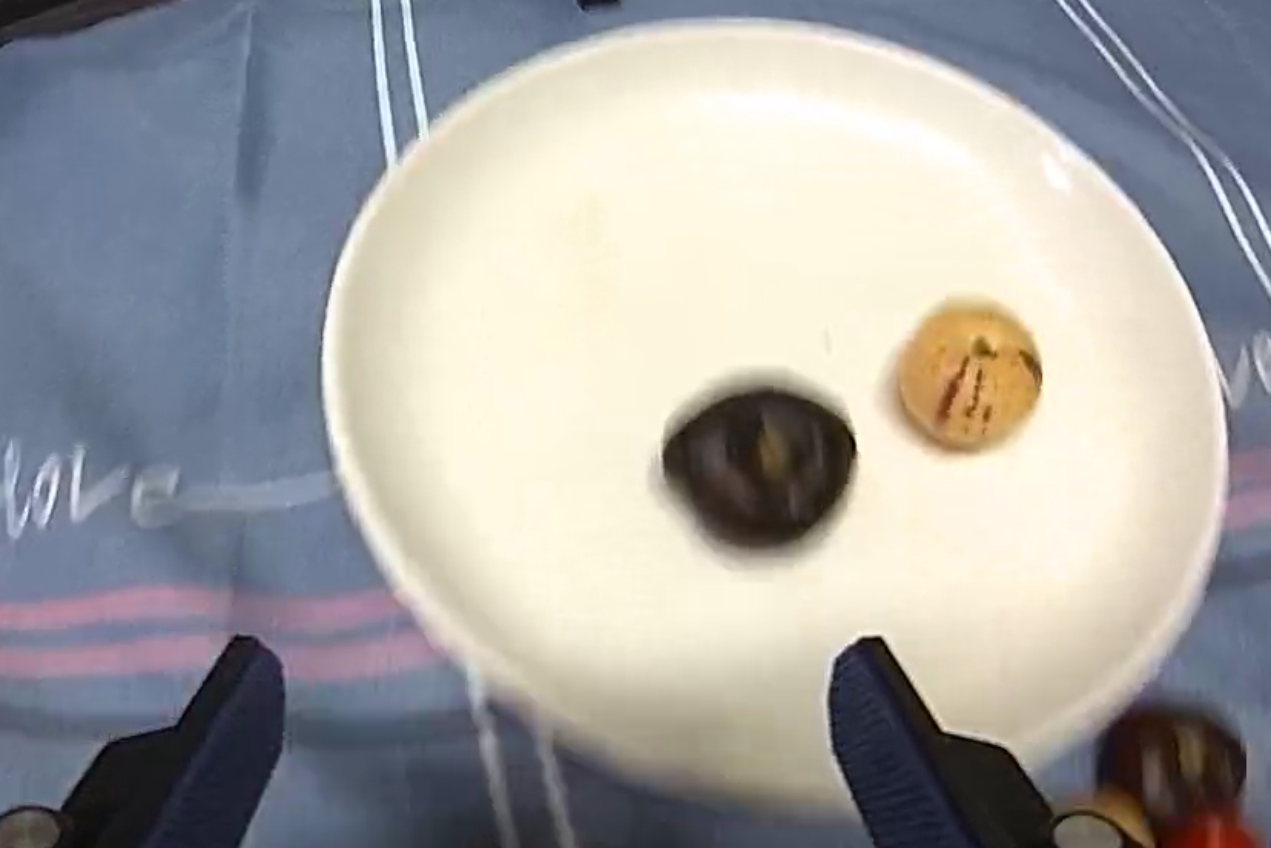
the dark purple fruit located at [762, 463], width
Answer:
4 cm
what depth is the white plate at
A. 284 cm B. 133 cm C. 63 cm D. 29 cm
Answer:
D. 29 cm
Camera-to-dark purple fruit located at [762, 463] range?
A. 16 cm B. 11 cm C. 22 cm
Answer:
C. 22 cm
Estimate the distance that separates the dark purple fruit located at [762, 463] and the white plate located at [668, 214].
A. 19 cm B. 10 cm
Answer:
B. 10 cm
